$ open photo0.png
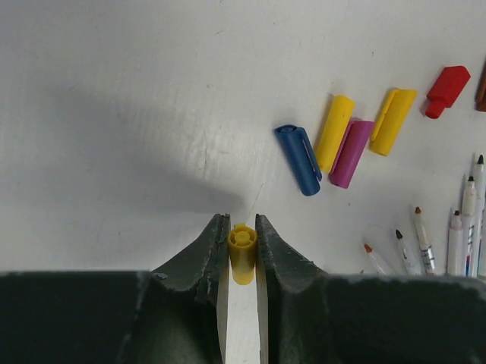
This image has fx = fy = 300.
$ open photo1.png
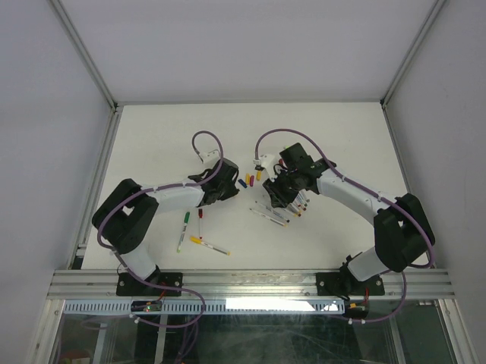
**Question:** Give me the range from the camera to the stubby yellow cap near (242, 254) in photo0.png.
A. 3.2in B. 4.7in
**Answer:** B

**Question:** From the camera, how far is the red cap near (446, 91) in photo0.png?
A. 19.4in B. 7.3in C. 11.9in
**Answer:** B

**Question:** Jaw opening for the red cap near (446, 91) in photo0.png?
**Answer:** 0.7in

